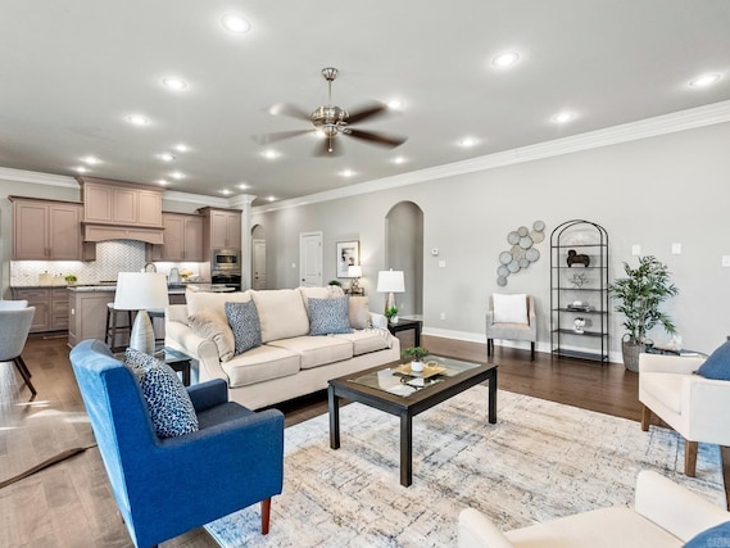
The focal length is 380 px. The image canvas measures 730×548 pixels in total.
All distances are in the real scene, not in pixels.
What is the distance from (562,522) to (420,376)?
152 centimetres

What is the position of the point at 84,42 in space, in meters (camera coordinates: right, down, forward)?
(-2.15, -1.76, 2.80)

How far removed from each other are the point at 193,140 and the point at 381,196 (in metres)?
3.65

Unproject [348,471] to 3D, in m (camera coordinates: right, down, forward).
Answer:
(-0.10, 1.16, 2.22)

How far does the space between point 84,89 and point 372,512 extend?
432 centimetres

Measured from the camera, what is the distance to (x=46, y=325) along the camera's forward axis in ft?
21.1

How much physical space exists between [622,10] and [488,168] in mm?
3383

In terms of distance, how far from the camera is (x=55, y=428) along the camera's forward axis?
2.76 meters

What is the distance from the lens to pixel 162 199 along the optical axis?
822cm

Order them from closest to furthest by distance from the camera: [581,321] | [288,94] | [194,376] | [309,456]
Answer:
[309,456], [194,376], [288,94], [581,321]

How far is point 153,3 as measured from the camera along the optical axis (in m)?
2.41

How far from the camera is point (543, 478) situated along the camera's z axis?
2183mm

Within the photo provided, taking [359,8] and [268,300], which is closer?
[359,8]

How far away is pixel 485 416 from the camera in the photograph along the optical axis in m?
3.04

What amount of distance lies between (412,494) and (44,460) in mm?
2279

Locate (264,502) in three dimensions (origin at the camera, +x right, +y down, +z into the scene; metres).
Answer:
(-0.45, 1.02, 1.68)

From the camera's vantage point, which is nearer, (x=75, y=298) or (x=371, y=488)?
(x=371, y=488)

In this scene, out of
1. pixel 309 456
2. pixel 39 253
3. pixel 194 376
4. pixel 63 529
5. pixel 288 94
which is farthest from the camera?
pixel 39 253

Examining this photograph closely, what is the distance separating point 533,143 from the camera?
5334 millimetres

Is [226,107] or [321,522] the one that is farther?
[226,107]

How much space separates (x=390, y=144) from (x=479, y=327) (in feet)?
11.7

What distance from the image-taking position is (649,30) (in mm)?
2832

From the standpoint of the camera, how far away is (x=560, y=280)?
5.42 meters
